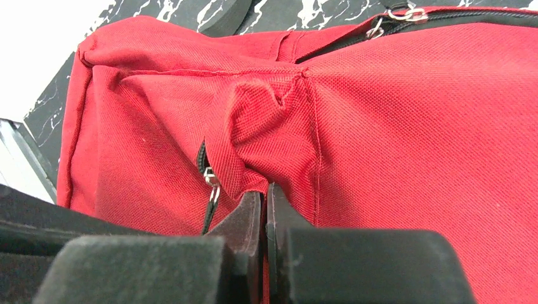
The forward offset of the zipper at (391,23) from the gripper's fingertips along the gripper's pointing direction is 2.9 inches.
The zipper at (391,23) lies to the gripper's right.
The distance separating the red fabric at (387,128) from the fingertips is 2.8 inches.
